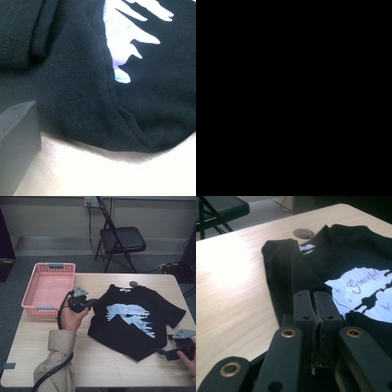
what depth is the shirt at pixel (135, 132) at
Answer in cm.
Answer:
9.6
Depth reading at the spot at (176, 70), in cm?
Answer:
11.4
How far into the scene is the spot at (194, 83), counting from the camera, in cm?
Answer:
10.9
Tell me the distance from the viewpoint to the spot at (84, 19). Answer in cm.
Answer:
12.0
